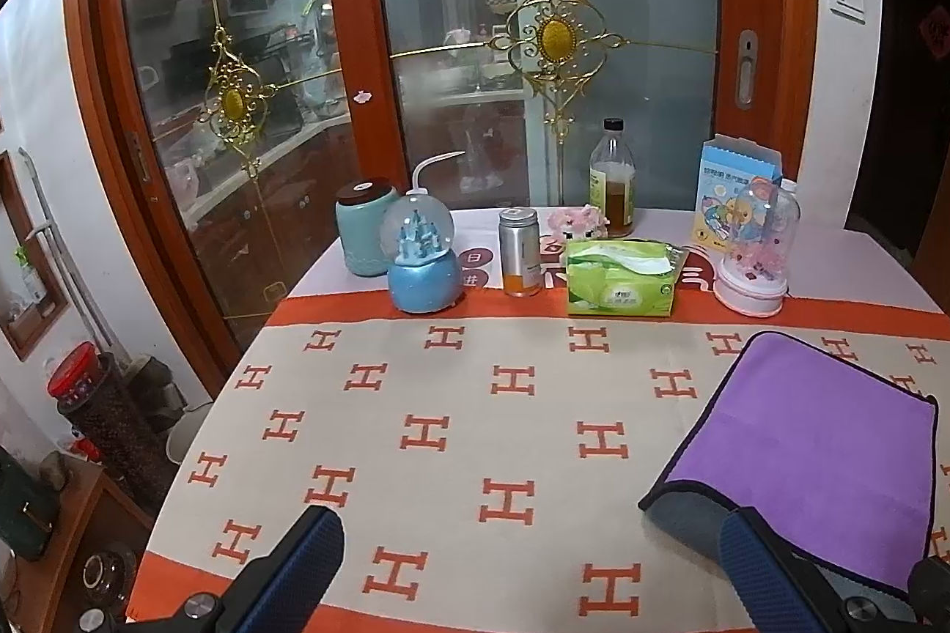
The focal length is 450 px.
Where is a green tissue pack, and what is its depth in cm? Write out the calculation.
Position in the image: (612, 278)
Opposite edges: (566, 278), (677, 278)
Size in the image = 677 - 566 = 111 px
Actual size ~ 13.5 cm
Depth = focal length * actual size / size in the image = 450 * 13.5 / 111 = 54.7 cm
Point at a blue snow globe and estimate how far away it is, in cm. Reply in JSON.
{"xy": [425, 281], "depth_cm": 55.1}
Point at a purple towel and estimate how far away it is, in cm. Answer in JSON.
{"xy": [804, 437], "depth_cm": 40.1}
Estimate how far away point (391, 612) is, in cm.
31.3
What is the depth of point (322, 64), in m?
0.663
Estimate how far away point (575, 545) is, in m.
0.351
